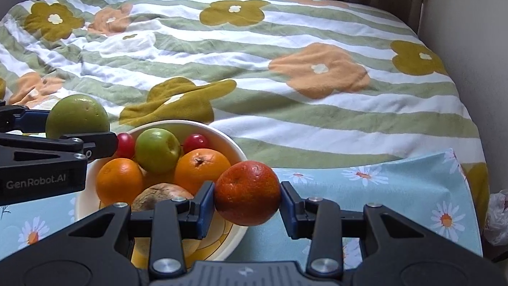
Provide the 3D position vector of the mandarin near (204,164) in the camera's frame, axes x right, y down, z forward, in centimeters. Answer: (-4.0, 3.9, 26.1)
